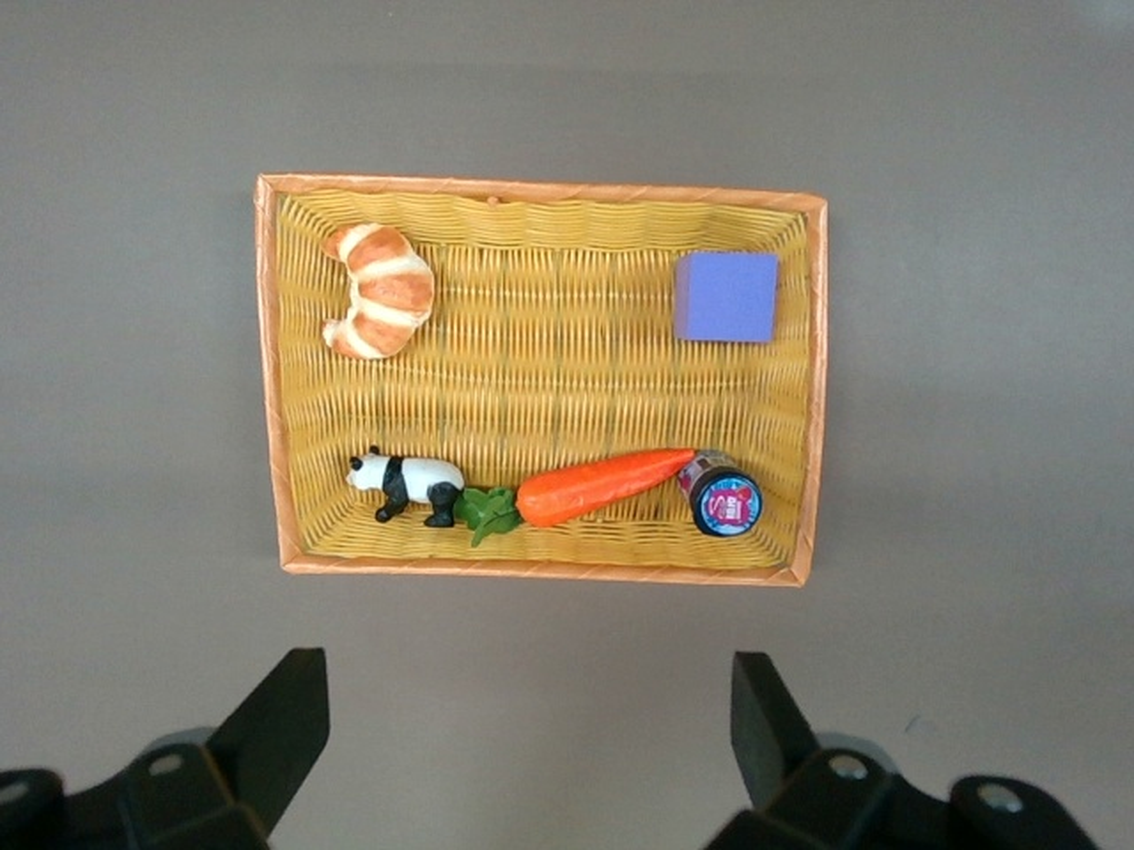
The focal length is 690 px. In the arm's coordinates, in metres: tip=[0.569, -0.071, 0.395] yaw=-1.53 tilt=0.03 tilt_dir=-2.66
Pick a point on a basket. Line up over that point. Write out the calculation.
Basket: at (544, 363)
Going straight down, the gripper lands at: (553, 453)
Error right in the picture ≈ -0.005 m
Error up in the picture ≈ 0.072 m
Picture right, in the arm's axes = (cos(yaw), sin(yaw)) = (cos(-1.53), sin(-1.53)) = (0.041, -0.999)
Picture up, in the arm's axes = (-sin(yaw), cos(yaw)) = (0.999, 0.041)
Move = error right * picture right + error up * picture up = -0.005 * (0.041, -0.999) + 0.072 * (0.999, 0.041) = (0.072, 0.008) m
Target = tip + move = (0.569, -0.071) + (0.072, 0.008) = (0.641, -0.063) m
Distance to move = sqrt(0.072^2 + 0.008^2) = 0.072 m
Lined up to begin with (within 0.02 m)? 0.072 >= 0.02, so no
